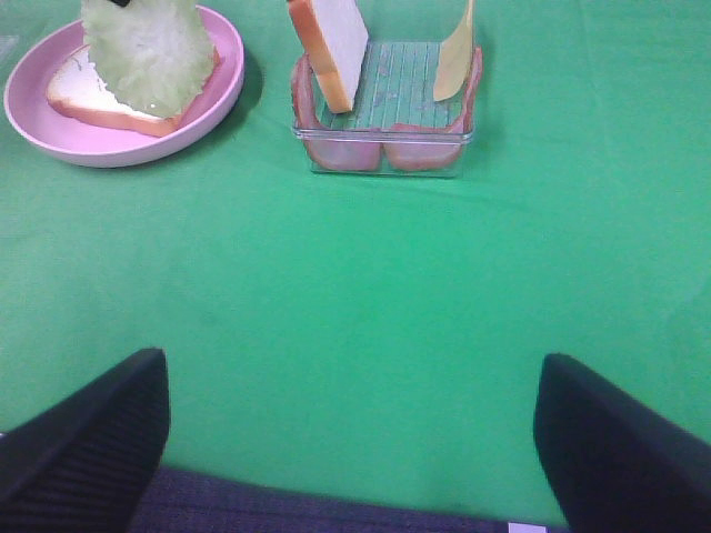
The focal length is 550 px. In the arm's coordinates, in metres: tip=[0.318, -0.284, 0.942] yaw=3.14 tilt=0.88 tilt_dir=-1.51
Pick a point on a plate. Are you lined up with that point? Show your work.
Plate: pixel (72, 141)
Where the gripper would land if it went straight down: (375, 493)
Offset right in the image ≈ -0.250 m
Offset up in the image ≈ 0.280 m
Image right, in the arm's axes = (cos(yaw), sin(yaw)) = (cos(3.14), sin(3.14)) = (-1.000, 0.002)
Image up, in the arm's axes = (-sin(yaw), cos(yaw)) = (-0.002, -1.000)
Move = offset right · image right + offset up · image up = -0.250 · (-1.000, 0.002) + 0.280 · (-0.002, -1.000) = (0.249, -0.281) m
Goal = tip + move = (0.318, -0.284) + (0.249, -0.281) = (0.567, -0.565) m
Distance to move = √(0.249² + (-0.281)²) = 0.375 m
Lined up (within 0.02 m)? 0.375 ≥ 0.02, so no
